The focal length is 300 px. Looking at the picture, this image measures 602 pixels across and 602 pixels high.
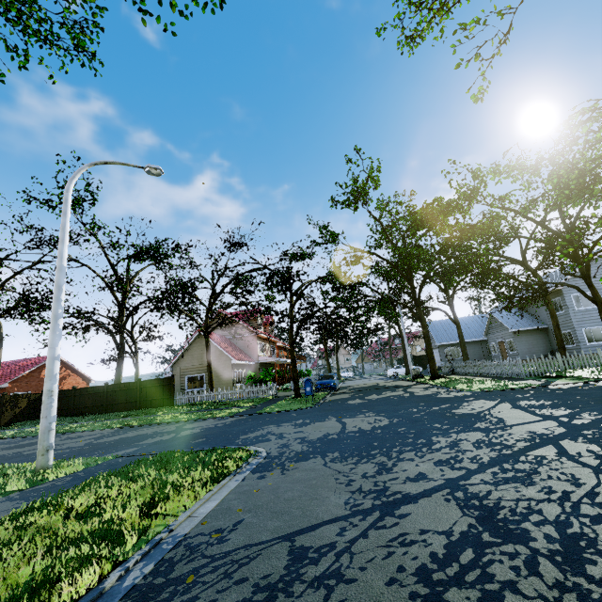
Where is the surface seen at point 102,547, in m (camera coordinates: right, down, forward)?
(-2.01, 2.49, 3.04)

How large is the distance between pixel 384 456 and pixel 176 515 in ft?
11.1

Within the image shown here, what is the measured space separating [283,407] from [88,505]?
11.4 m

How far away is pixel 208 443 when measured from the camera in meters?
8.37

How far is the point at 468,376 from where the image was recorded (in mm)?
22109

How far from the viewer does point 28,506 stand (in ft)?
14.5

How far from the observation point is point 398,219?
21.4 metres

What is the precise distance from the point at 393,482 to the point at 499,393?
10192mm

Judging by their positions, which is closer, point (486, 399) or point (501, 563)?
point (501, 563)

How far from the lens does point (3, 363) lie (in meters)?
36.6

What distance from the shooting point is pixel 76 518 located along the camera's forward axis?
3.76 meters

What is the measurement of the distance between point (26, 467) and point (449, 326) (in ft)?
139

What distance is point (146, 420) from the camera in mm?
16219

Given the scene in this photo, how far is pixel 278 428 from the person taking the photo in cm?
951

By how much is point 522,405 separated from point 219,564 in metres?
9.28

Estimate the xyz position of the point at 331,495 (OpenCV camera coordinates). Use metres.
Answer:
(0.39, 2.51, 3.88)

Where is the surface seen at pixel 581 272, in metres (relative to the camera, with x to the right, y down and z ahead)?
(14.39, -1.47, 15.43)

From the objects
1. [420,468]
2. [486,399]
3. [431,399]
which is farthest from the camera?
[431,399]

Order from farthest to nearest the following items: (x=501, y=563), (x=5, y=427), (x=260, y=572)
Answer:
(x=5, y=427), (x=260, y=572), (x=501, y=563)

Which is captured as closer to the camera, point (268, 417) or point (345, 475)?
point (345, 475)

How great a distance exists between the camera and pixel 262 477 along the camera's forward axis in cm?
491

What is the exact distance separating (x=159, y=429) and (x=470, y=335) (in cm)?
3733

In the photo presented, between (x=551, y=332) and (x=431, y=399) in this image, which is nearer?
(x=431, y=399)
